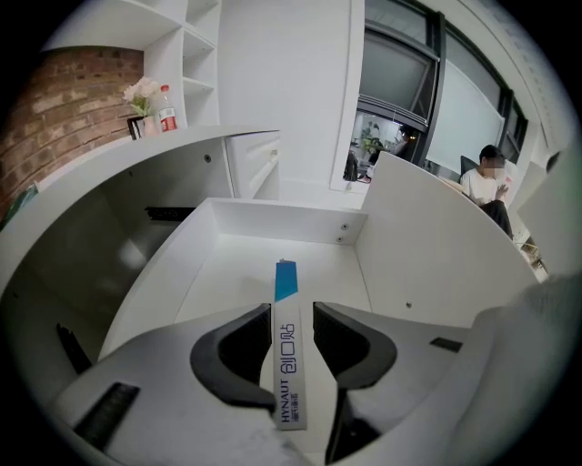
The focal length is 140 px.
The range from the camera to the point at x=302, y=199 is 1255 mm.
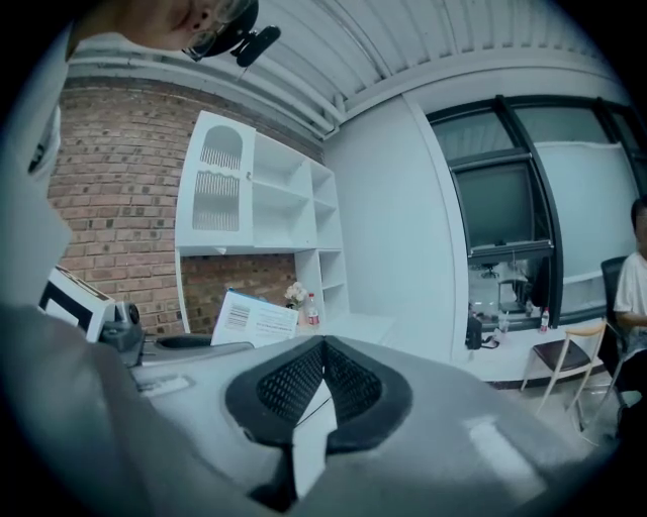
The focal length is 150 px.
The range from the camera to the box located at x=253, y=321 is 143 mm.
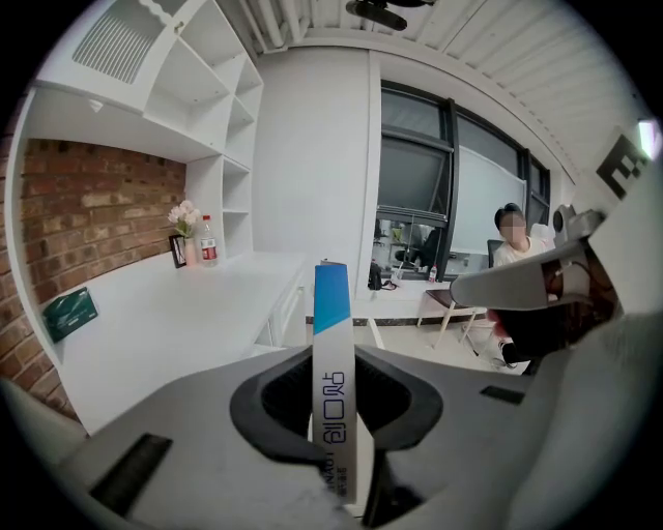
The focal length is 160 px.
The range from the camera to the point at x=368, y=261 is 1305 mm.
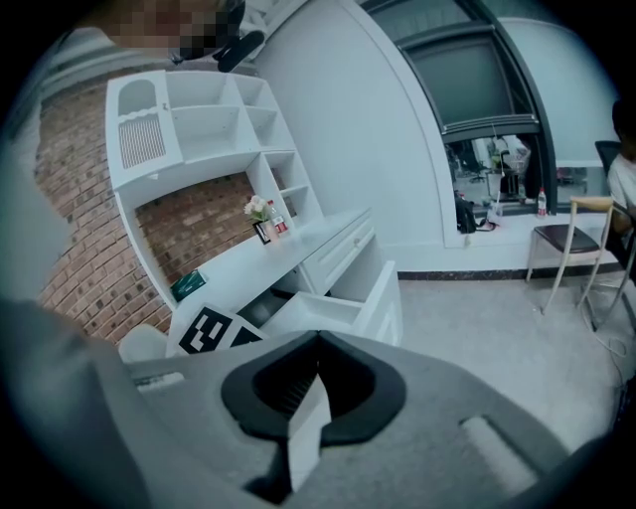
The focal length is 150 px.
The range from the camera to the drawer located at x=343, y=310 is 374 mm.
